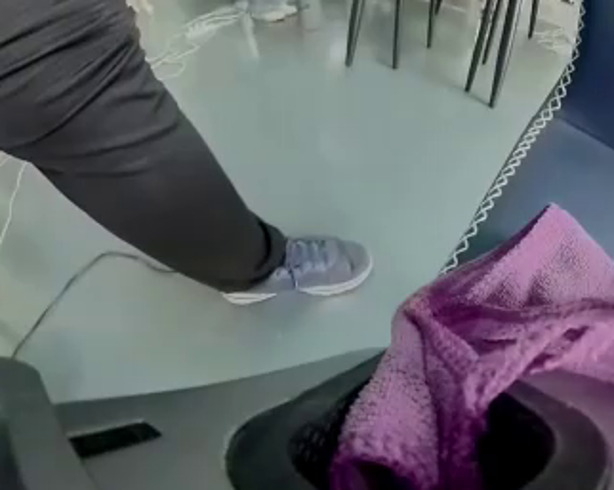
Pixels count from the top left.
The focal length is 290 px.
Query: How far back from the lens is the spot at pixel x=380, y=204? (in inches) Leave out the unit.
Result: 26.2
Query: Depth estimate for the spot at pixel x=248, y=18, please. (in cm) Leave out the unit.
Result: 167.9
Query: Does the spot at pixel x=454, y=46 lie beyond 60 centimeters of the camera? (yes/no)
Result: yes
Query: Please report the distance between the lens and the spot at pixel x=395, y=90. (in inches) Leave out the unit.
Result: 36.7
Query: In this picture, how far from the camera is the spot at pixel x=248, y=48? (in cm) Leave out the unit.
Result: 133.9
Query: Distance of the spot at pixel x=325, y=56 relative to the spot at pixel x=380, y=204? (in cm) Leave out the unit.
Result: 90.9
